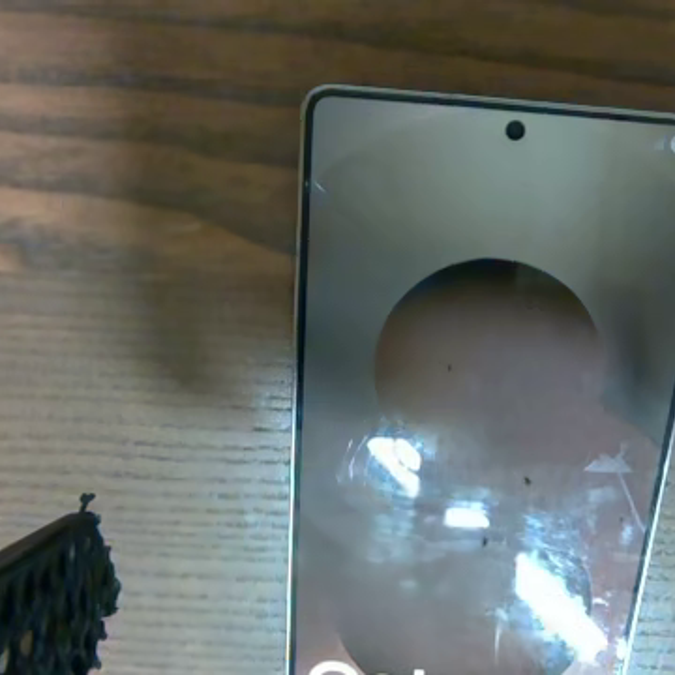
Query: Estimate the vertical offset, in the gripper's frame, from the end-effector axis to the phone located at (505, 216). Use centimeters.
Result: The up/down offset of the phone located at (505, 216) from the tool axis, in gripper coordinates, is 4.1 cm up.
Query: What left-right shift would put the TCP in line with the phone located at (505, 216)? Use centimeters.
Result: With respect to the gripper tips, the lateral displacement of the phone located at (505, 216) is 1.6 cm to the right.
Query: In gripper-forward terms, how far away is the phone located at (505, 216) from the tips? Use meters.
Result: The approach depth from the fingertips to the phone located at (505, 216) is about 0.049 m.
